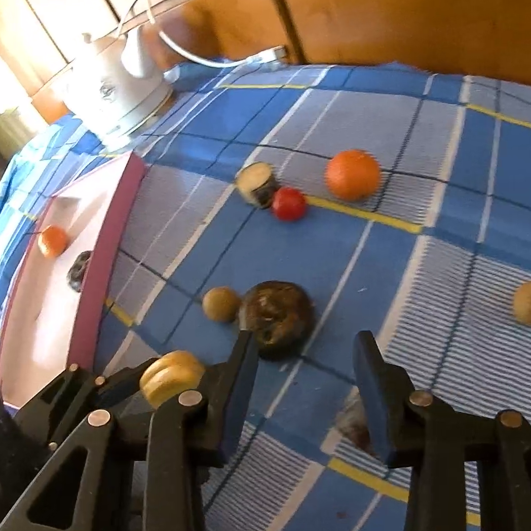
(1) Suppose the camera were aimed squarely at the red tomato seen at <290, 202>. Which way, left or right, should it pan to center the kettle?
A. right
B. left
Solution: B. left
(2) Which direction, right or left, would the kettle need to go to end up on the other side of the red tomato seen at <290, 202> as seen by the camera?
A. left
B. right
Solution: B. right
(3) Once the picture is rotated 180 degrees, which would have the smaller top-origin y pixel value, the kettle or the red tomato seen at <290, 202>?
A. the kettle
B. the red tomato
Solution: B. the red tomato
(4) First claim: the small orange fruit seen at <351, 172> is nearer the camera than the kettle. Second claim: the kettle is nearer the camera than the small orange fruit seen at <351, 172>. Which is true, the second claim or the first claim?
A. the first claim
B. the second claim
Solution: A. the first claim
